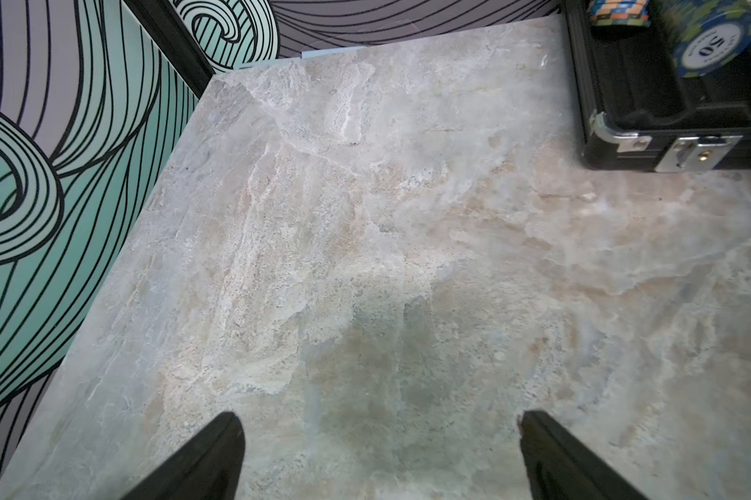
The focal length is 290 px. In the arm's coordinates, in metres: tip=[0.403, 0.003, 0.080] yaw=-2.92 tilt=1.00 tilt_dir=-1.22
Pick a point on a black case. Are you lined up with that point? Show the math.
Black case: at (662, 122)
Spot straight below the gripper: (410, 429)
Error right in the picture ≈ 0.161 m
Error up in the picture ≈ 0.145 m
Picture right, in the arm's axes = (cos(yaw), sin(yaw)) = (cos(-2.92), sin(-2.92)) = (-0.976, -0.220)
Picture up, in the arm's axes = (-sin(yaw), cos(yaw)) = (0.220, -0.976)
Move = error right * picture right + error up * picture up = 0.161 * (-0.976, -0.220) + 0.145 * (0.220, -0.976) = (-0.125, -0.177) m
Target = tip + move = (0.403, 0.003) + (-0.125, -0.177) = (0.278, -0.174) m
Distance to move = sqrt((-0.125)^2 + (-0.177)^2) = 0.217 m
Lined up (within 0.02 m)? 0.217 >= 0.02, so no
